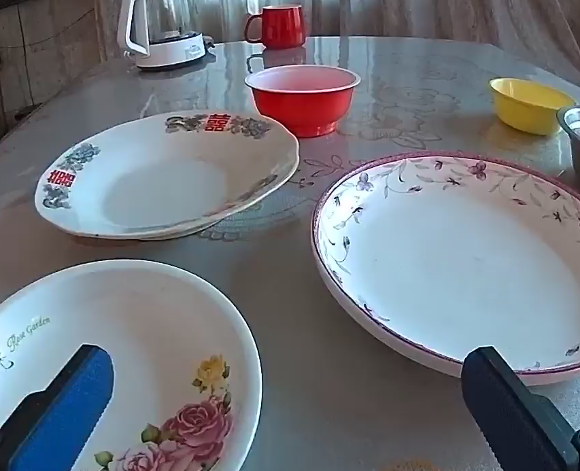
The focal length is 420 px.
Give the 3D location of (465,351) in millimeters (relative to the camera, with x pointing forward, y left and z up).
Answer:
(182, -84, -55)

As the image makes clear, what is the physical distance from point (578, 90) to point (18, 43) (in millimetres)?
2364

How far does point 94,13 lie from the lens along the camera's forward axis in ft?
5.449

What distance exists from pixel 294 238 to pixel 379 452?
0.490 feet

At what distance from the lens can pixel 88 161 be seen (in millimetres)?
314

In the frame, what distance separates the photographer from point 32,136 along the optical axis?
0.468 metres

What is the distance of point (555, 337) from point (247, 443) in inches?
6.36

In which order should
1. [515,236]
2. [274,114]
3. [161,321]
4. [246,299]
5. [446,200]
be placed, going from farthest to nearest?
[274,114] → [446,200] → [515,236] → [246,299] → [161,321]

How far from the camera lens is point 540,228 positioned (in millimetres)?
255

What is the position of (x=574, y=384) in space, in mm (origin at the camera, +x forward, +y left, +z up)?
(162, -140, -74)

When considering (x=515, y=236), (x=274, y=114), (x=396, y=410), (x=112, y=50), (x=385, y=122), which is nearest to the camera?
(x=396, y=410)

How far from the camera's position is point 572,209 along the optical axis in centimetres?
24.9

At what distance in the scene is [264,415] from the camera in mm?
167

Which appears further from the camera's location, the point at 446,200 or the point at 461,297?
the point at 446,200

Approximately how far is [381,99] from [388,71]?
16.0cm

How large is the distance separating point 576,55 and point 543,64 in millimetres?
254

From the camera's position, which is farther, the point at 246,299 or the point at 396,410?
the point at 246,299

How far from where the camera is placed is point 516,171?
0.282m

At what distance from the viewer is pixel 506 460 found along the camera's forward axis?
0.245 ft

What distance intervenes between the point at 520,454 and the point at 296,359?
0.130m

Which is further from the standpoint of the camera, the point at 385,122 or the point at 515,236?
the point at 385,122

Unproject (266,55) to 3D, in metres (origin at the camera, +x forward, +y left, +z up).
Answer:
(0.726, 0.043, 0.334)

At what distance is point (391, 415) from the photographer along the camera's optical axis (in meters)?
0.163
